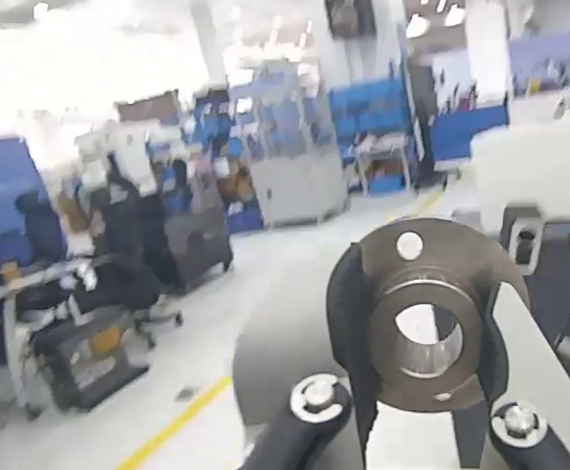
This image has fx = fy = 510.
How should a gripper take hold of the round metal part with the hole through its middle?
Grip it evenly on opposite sides of its outer edge, keeping it level so it doesn't slip or tilt.

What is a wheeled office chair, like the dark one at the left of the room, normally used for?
It is used for sitting at a desk or workbench while being able to roll around easily.

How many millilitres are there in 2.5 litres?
2,500 millilitres

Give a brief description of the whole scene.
A round metal part with a central hole is in the foreground, with dark mechanical parts on either side of it. Behind it is a bright, blurry workshop with a pale floor marked by a yellow line. Equipment, a chair and blue storage or panels fill the background.

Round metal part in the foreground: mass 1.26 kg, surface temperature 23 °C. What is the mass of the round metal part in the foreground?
1.26 kg

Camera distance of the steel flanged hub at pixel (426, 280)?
~0.12m.

